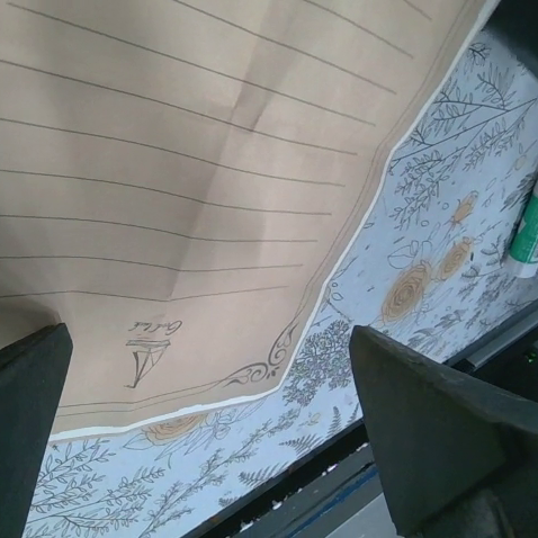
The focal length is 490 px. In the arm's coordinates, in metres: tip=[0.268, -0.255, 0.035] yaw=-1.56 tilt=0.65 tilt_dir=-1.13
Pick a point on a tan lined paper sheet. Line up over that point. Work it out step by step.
Tan lined paper sheet: pixel (113, 157)
Where the gripper would land: (164, 293)
Error right in the image ≈ -0.012 m
Error up in the image ≈ 0.052 m
Image right, in the arm's axes = (cos(yaw), sin(yaw)) = (cos(-1.56), sin(-1.56)) = (0.011, -1.000)
Image up, in the arm's axes = (-sin(yaw), cos(yaw)) = (1.000, 0.011)
Move = error right * image right + error up * image up = -0.012 * (0.011, -1.000) + 0.052 * (1.000, 0.011) = (0.052, 0.013) m
New position = tip + move = (0.268, -0.255) + (0.052, 0.013) = (0.320, -0.242) m
Length of the move = sqrt(0.052^2 + 0.013^2) = 0.054 m
Lined up already (within 0.02 m)? 0.054 >= 0.02, so no
